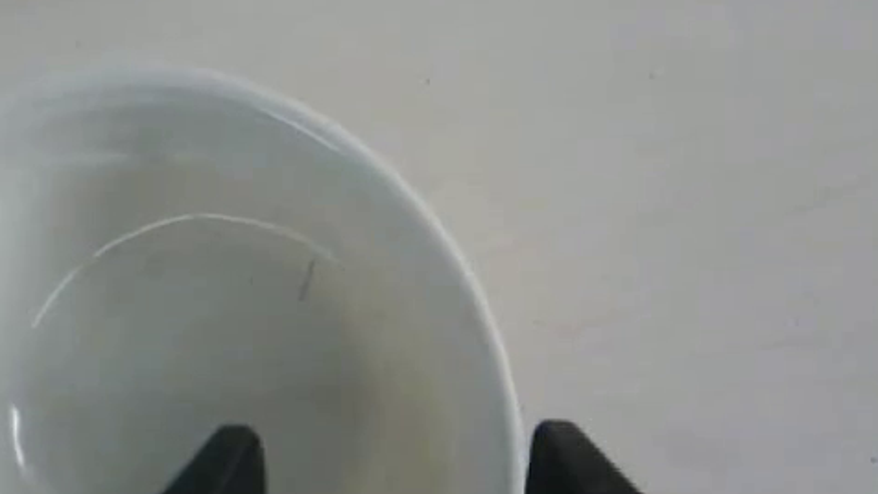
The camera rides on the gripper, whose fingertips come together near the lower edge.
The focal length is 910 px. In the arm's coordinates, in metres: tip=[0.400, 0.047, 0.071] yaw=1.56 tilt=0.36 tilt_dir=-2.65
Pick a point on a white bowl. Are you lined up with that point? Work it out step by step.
White bowl: pixel (115, 266)
Where the gripper would land: (449, 387)
Gap right in the image ≈ -0.074 m
Gap up in the image ≈ 0.023 m
Image right, in the arm's axes = (cos(yaw), sin(yaw)) = (cos(1.56), sin(1.56)) = (0.011, 1.000)
Image up, in the arm's axes = (-sin(yaw), cos(yaw)) = (-1.000, 0.011)
Move = gap right * image right + gap up * image up = -0.074 * (0.011, 1.000) + 0.023 * (-1.000, 0.011) = (-0.024, -0.074) m
Target = tip + move = (0.400, 0.047) + (-0.024, -0.074) = (0.376, -0.027) m
Distance to move = sqrt((-0.024)^2 + (-0.074)^2) = 0.078 m
Lined up (within 0.02 m)? 0.078 >= 0.02, so no
